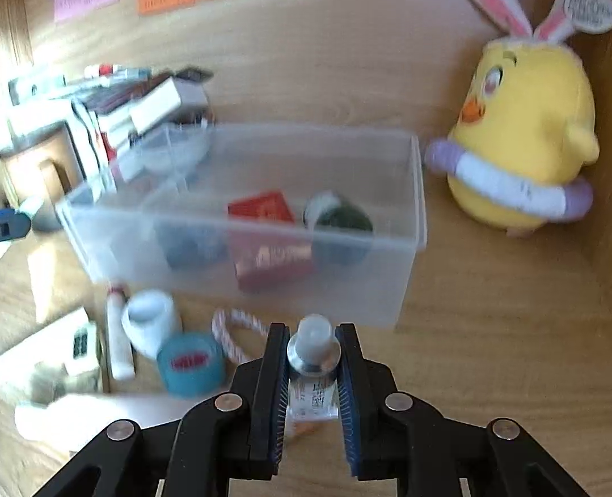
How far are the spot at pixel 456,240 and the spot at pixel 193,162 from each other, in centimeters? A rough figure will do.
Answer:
around 27 cm
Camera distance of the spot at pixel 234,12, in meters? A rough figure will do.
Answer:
around 0.34 m
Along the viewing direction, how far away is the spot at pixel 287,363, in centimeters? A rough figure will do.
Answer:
around 10 cm
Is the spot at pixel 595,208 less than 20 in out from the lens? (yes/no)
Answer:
yes
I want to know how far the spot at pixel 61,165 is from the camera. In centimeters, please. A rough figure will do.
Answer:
around 30 cm
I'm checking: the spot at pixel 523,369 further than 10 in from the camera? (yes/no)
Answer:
no
